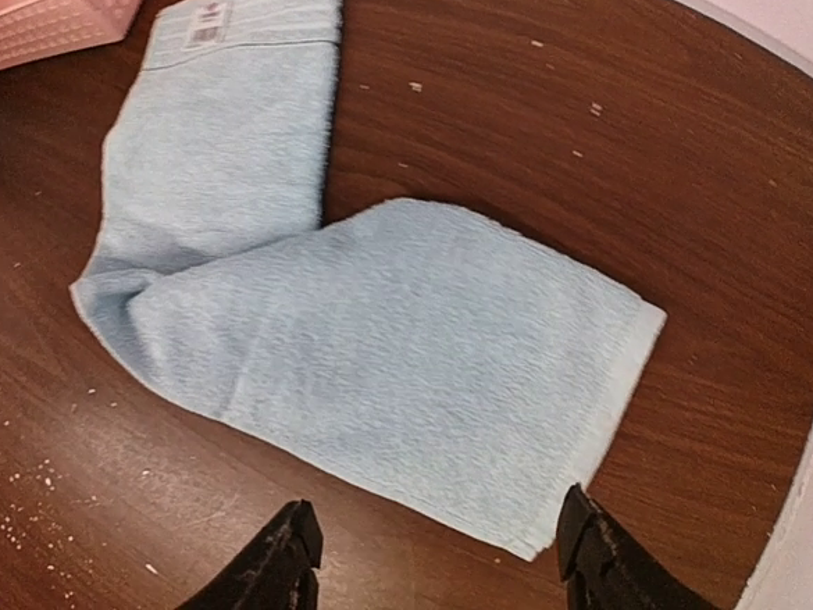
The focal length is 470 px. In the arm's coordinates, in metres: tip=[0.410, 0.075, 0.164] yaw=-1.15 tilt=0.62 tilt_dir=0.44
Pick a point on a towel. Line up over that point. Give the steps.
Towel: pixel (407, 345)
Where the gripper would land: (444, 437)
Gap right in the picture ≈ -0.018 m
Gap up in the picture ≈ 0.050 m
Picture right, in the arm's axes = (cos(yaw), sin(yaw)) = (cos(-1.15), sin(-1.15)) = (0.408, -0.913)
Picture up, in the arm's axes = (-sin(yaw), cos(yaw)) = (0.913, 0.408)
Move = gap right × picture right + gap up × picture up = -0.018 × (0.408, -0.913) + 0.050 × (0.913, 0.408) = (0.038, 0.037) m
Goal = tip + move = (0.410, 0.075) + (0.038, 0.037) = (0.448, 0.112) m
Length of the move = √(0.038² + 0.037²) = 0.053 m
Lined up to begin with (within 0.02 m)? 0.053 ≥ 0.02, so no
